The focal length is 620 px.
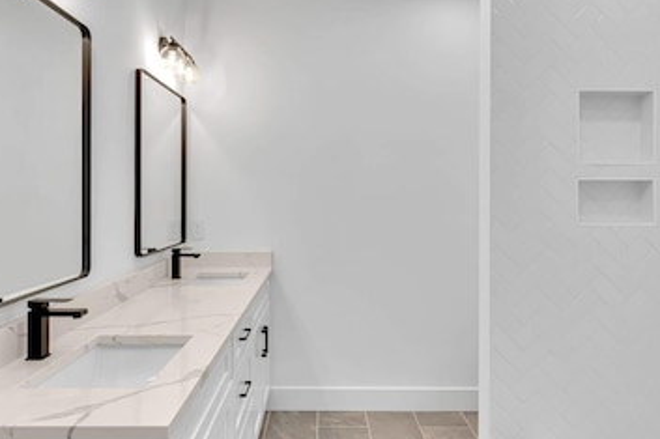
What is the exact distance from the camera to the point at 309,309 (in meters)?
3.86

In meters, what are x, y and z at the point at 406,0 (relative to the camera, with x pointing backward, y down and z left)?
(-3.85, -1.34, -0.47)

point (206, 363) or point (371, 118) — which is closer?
point (206, 363)

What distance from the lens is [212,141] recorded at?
12.6ft

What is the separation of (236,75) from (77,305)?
2.06 metres

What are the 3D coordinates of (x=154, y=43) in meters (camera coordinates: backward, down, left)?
(-3.13, -0.89, 0.89)

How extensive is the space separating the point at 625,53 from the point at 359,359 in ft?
7.44

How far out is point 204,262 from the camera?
3.78m

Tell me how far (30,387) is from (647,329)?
2.29 metres

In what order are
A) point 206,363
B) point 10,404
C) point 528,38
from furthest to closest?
point 528,38, point 206,363, point 10,404

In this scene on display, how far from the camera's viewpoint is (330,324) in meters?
3.86

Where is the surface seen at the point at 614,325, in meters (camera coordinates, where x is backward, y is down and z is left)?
(-2.56, 0.44, -1.16)

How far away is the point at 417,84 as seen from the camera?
3.86m

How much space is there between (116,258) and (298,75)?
1764 mm

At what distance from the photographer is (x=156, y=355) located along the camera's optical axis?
1.95 m

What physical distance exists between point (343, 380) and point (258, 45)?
2.14 meters

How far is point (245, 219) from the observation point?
385 centimetres

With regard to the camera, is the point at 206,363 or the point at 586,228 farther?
the point at 586,228

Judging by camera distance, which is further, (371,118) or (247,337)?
(371,118)

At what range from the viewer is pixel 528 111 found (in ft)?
8.32

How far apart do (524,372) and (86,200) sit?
1.83 metres

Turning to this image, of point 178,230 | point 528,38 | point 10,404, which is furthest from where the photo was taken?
point 178,230

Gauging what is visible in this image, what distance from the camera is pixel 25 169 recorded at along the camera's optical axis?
179 centimetres
